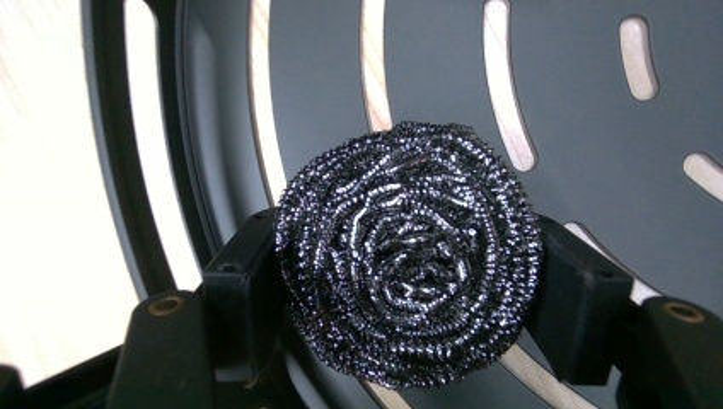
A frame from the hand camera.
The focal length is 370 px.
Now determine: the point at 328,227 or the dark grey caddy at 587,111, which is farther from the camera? the dark grey caddy at 587,111
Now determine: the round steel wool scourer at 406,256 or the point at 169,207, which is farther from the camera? the point at 169,207
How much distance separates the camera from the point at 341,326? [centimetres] 6.7 cm or so.
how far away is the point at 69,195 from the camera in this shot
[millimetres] Roughly 147 mm.
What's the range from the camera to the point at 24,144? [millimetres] It's 150 mm away.
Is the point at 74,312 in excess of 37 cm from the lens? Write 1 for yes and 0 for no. 0
